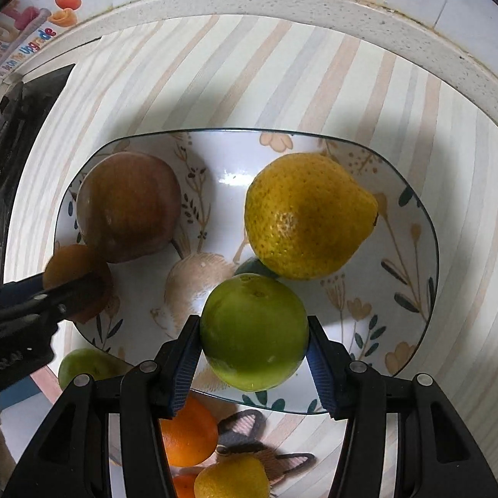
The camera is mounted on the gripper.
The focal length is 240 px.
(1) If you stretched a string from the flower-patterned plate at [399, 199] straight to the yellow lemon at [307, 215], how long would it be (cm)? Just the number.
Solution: 6.6
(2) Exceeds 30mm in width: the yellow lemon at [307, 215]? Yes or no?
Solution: yes
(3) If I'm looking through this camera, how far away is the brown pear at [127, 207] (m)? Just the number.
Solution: 0.094
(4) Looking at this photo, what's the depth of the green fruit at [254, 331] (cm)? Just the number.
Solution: 8.8
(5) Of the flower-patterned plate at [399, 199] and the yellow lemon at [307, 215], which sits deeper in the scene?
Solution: flower-patterned plate
